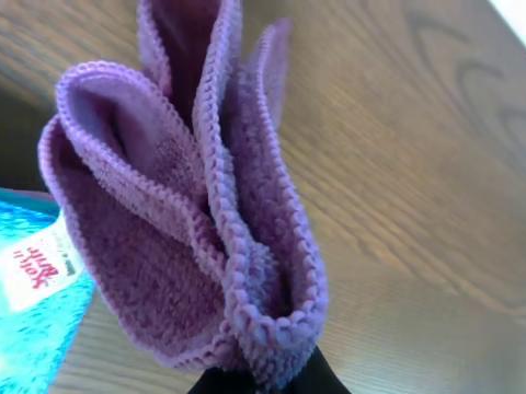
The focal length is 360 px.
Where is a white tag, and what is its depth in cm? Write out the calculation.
Location: (41, 262)
Edge pixels: (24, 240), (54, 293)
Size in pixels = sqrt((54 - 24)^2 + (293 - 240)^2) = 61 px
True size: about 2.9 cm
Depth = focal length * true size / size in pixels = 360 * 2.9 / 61 = 17.1 cm
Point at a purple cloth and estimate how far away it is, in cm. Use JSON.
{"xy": [252, 306], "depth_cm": 6.7}
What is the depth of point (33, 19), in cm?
22.7
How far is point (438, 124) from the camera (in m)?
0.412
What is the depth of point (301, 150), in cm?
33.0
